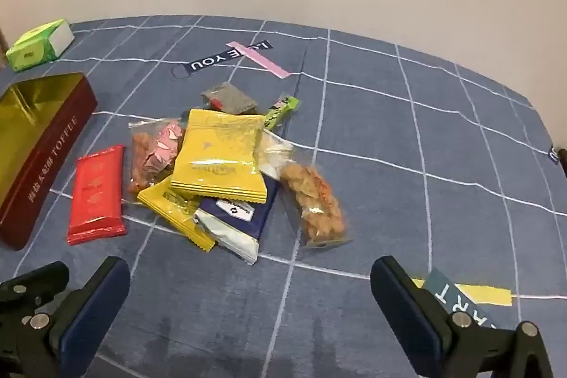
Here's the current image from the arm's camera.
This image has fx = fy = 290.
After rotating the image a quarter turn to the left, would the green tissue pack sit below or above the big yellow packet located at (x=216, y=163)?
Below.
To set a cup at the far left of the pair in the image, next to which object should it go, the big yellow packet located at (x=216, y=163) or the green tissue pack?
The green tissue pack.
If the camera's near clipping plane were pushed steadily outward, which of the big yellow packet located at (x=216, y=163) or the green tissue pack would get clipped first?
The big yellow packet.
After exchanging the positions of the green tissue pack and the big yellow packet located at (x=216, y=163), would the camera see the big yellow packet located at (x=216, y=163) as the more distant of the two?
Yes.
